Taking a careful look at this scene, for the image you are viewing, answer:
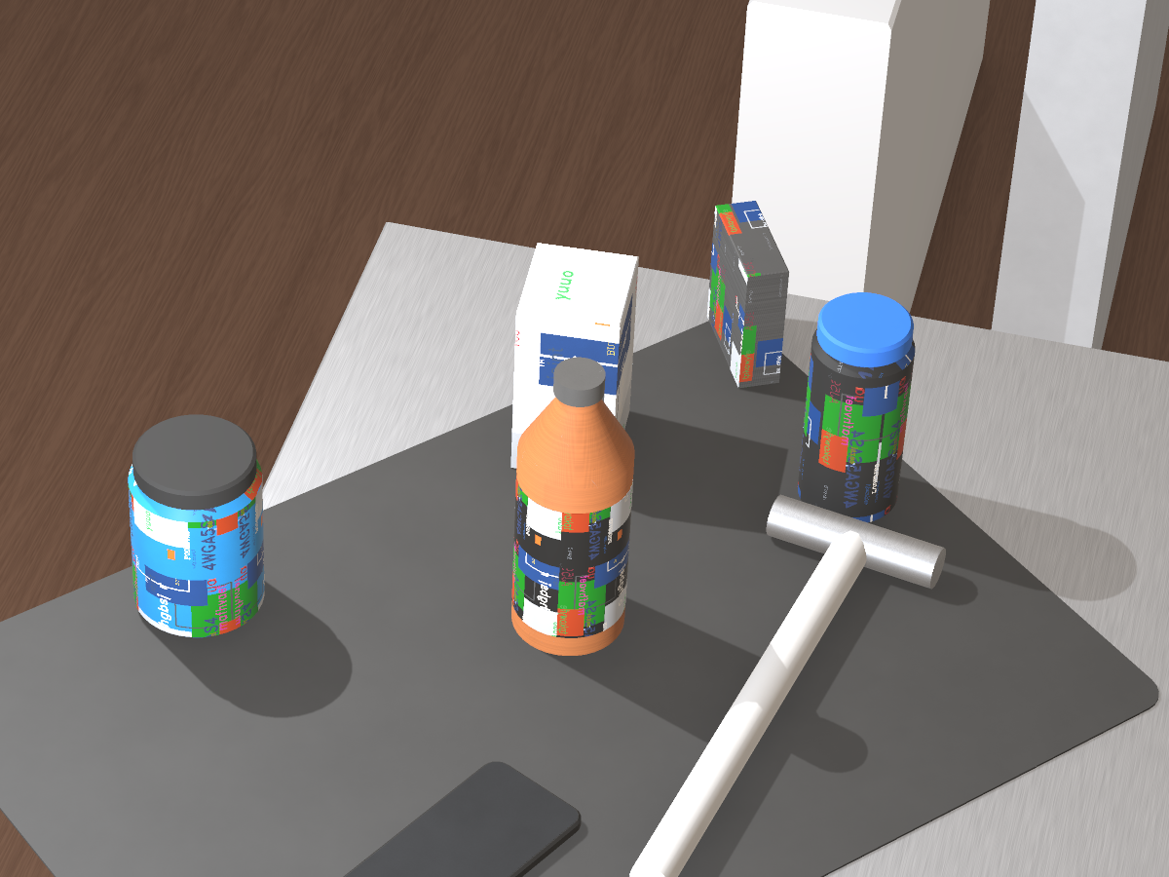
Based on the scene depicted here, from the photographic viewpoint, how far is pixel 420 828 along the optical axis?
2.275m

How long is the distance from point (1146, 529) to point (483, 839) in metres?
0.509

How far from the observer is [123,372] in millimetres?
3950

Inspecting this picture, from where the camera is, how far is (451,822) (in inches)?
89.73

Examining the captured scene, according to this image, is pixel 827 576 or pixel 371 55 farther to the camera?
pixel 371 55

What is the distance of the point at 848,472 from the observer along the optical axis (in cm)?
246.3

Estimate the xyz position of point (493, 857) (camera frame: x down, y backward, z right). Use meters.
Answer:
(0.240, -2.260, -0.052)

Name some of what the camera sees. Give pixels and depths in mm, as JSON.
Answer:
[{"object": "bottle", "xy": [572, 518], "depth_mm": 2326}]

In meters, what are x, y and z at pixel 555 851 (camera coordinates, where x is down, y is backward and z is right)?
(0.238, -2.277, -0.017)

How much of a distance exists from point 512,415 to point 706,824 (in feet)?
1.132

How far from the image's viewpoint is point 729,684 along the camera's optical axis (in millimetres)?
2386

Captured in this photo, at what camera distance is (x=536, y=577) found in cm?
236.7

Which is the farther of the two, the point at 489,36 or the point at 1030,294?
the point at 489,36

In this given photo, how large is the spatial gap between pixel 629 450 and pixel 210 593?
26.8 cm

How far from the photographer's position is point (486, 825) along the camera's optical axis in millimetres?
2278

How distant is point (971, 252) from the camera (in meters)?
4.150

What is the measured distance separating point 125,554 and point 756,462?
1326 mm

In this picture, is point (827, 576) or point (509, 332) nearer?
point (827, 576)
